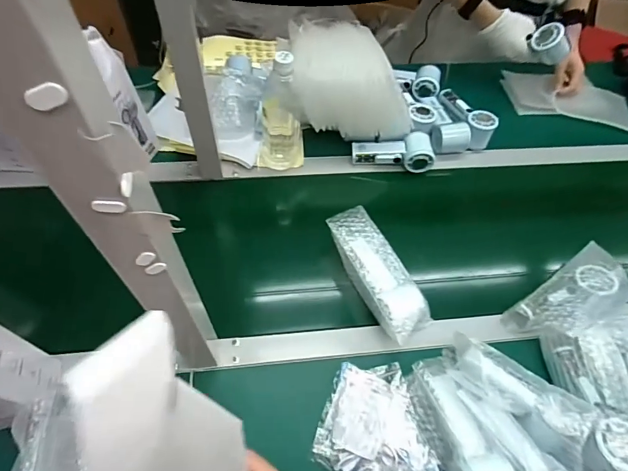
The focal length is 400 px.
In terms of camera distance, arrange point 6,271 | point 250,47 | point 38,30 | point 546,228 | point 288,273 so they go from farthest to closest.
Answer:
point 546,228, point 288,273, point 250,47, point 6,271, point 38,30

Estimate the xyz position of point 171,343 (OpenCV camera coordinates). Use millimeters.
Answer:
(-89, 67, 247)

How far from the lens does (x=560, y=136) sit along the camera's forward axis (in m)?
0.89

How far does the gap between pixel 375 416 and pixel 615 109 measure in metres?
0.89

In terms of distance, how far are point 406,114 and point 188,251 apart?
1.847 ft

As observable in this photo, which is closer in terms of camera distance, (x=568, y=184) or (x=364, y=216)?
(x=364, y=216)

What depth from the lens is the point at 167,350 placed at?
24.7 centimetres

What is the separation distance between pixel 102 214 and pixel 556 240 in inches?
49.27

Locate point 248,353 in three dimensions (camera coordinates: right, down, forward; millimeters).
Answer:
(-94, 171, 573)

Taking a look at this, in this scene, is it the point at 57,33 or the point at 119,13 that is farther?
the point at 119,13

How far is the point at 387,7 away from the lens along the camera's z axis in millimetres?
1691

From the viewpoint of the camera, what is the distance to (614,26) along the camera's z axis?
170.4cm

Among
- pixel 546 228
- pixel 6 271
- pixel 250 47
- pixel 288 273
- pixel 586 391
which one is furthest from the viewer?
pixel 546 228

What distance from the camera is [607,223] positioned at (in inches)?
42.27

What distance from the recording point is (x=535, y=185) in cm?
114.8

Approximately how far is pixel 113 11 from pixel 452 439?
1258 millimetres

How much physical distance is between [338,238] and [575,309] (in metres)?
0.35

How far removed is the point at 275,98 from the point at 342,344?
0.41 metres

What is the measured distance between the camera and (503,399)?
510mm

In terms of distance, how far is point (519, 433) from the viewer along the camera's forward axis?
49.7cm

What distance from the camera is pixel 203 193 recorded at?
0.88m

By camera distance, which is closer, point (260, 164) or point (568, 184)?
point (260, 164)

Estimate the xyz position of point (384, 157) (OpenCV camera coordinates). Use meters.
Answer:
(0.134, -0.147, 0.753)
